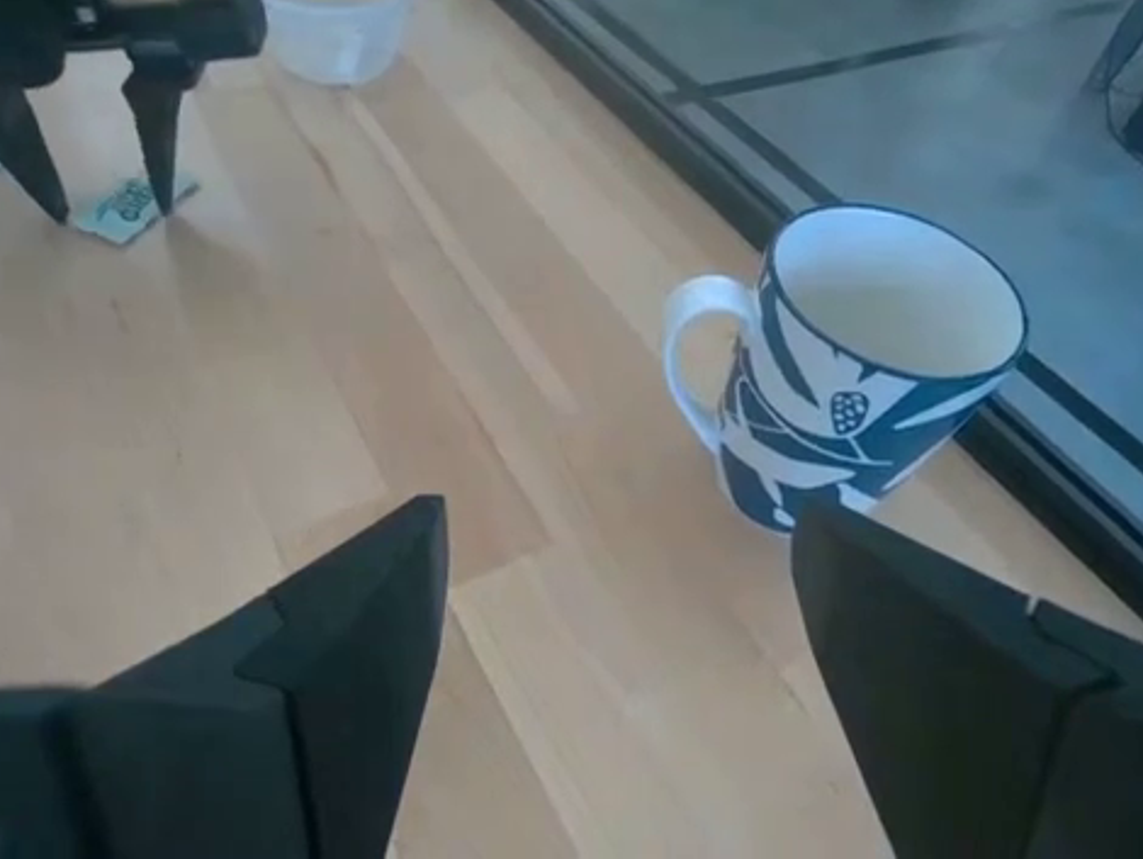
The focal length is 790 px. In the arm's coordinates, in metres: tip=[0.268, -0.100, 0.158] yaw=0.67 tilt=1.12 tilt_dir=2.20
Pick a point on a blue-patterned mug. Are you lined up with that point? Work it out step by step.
Blue-patterned mug: at (862, 361)
Where the gripper would land if it went straight down: below the picture
Offset right in the picture ~ 0.089 m
Offset up in the picture ~ 0.112 m
Picture right, in the arm's axes = (cos(yaw), sin(yaw)) = (cos(0.67), sin(0.67)) = (0.784, 0.621)
Picture up, in the arm's axes = (-sin(yaw), cos(yaw)) = (-0.621, 0.784)
Move = offset right * picture right + offset up * picture up = 0.089 * (0.784, 0.621) + 0.112 * (-0.621, 0.784) = (0.000, 0.143) m
Goal = tip + move = (0.268, -0.100) + (0.000, 0.143) = (0.268, 0.043) m
Length of the move = sqrt(0.000**2 + 0.143**2) = 0.143 m
Lined up (within 0.02 m)? 0.143 >= 0.02, so no
